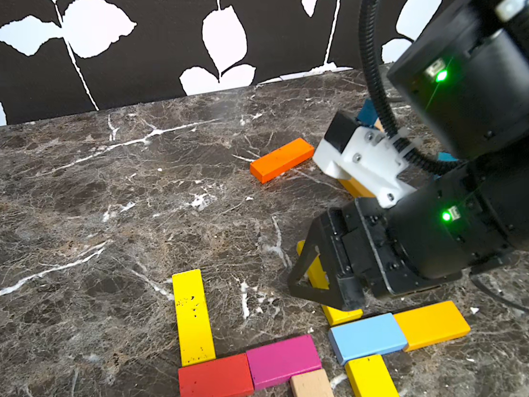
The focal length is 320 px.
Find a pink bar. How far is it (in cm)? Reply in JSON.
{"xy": [281, 360], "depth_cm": 27.5}
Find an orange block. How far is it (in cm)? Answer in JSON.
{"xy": [284, 158], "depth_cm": 43.3}
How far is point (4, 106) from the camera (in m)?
0.537
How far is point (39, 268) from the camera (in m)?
0.357
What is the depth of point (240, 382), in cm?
26.5
